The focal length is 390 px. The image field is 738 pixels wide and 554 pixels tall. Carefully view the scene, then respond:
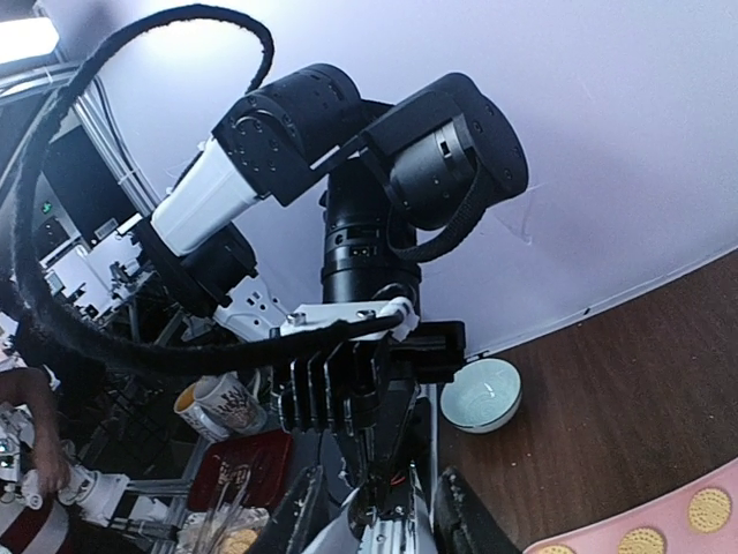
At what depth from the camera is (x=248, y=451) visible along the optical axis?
0.654 m

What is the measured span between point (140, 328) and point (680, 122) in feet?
12.579

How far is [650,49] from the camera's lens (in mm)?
378

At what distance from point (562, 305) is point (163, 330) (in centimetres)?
365.8

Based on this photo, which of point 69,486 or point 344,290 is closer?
point 344,290

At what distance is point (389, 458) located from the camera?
0.593 ft

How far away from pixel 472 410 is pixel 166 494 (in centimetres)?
66.8

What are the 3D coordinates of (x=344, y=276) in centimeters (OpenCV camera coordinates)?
(-1.6, 0.1, 20.8)

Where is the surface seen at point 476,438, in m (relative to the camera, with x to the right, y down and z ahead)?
(0.137, 0.221, 0.485)

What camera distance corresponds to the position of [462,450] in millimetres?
481

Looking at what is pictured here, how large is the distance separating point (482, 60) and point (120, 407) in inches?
120.70

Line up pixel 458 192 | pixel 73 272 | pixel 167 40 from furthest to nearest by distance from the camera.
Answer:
pixel 73 272 > pixel 167 40 > pixel 458 192

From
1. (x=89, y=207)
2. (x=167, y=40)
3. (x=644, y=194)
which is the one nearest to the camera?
(x=167, y=40)

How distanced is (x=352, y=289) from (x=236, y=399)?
23.56 inches

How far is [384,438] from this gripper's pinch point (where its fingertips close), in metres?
0.092

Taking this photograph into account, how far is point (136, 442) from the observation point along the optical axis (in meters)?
2.304

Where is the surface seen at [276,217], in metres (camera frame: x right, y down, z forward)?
(-0.151, -0.086, 0.584)

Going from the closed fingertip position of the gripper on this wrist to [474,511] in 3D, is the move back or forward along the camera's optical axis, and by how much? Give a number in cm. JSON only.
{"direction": "back", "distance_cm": 2.5}

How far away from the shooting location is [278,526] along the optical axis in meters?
0.064

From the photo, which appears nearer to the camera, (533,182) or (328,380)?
(328,380)

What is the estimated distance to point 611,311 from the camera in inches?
20.67

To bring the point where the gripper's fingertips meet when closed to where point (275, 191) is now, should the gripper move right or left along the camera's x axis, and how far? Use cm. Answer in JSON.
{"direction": "left", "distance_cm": 5.9}

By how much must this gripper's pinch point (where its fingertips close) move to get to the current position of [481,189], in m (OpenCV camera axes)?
(0.046, -0.092, 0.078)

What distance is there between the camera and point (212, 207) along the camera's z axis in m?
0.276

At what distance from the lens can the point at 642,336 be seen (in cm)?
45.6

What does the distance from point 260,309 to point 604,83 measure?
20.49 inches
